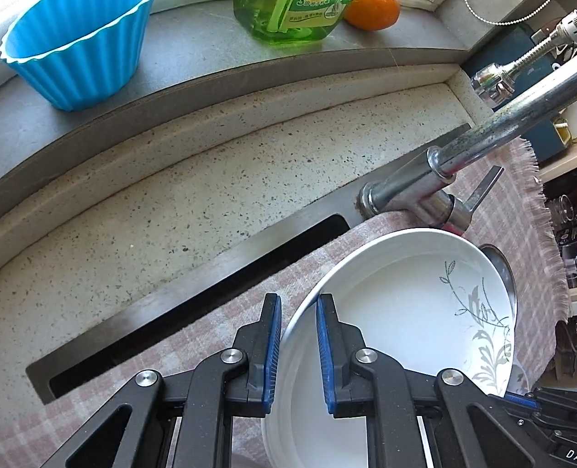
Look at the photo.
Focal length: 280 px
<question>Along the camera's viewing axis, how much farther is the point at column 477, row 215 than the speckled stone counter at column 145, row 201, in cm? Spell it out.</question>
<answer>eight centimetres</answer>
<question>Along the camera's viewing axis, how much farther is the point at column 538, row 232 than the round orange at column 372, row 6, in cm? Spell it out.</question>
<answer>seventeen centimetres</answer>
<question>Along the camera's viewing axis, how much farther is the point at column 181, row 20 than the point at column 87, row 64, in cm? Spell it out.</question>
<answer>eight centimetres</answer>
